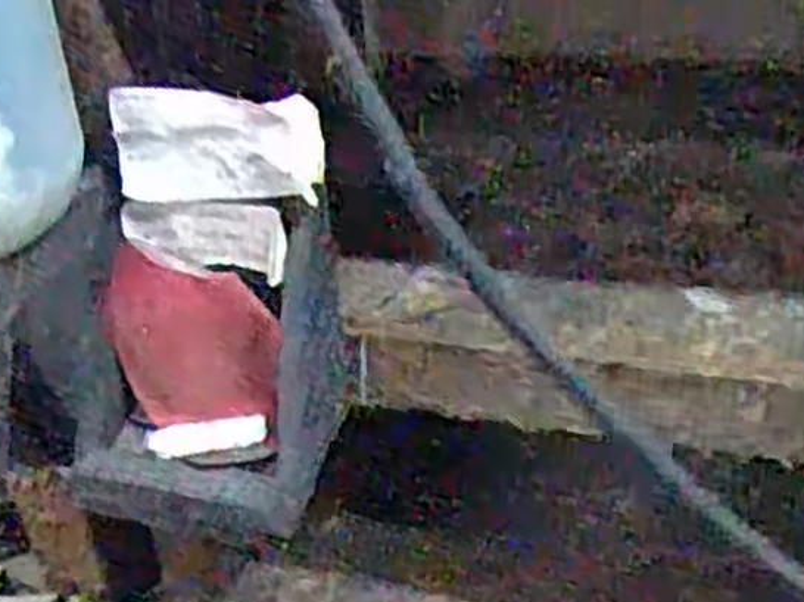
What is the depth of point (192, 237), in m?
0.434
